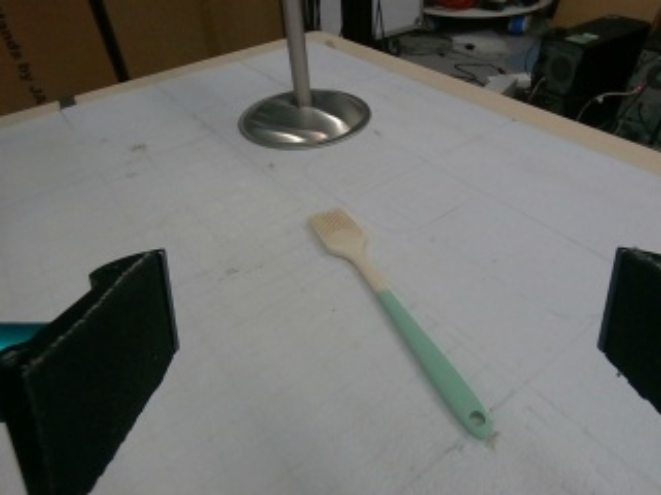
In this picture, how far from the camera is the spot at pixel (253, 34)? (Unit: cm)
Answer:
212.1 centimetres
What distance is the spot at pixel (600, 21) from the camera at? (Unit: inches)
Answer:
63.0 inches
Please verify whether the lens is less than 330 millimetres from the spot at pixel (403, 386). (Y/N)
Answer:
Y
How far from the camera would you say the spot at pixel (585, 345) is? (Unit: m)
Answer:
0.255 metres
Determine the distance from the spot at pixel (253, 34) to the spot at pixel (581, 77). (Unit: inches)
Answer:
56.5 inches
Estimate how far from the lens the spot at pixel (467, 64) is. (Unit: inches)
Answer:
91.0 inches
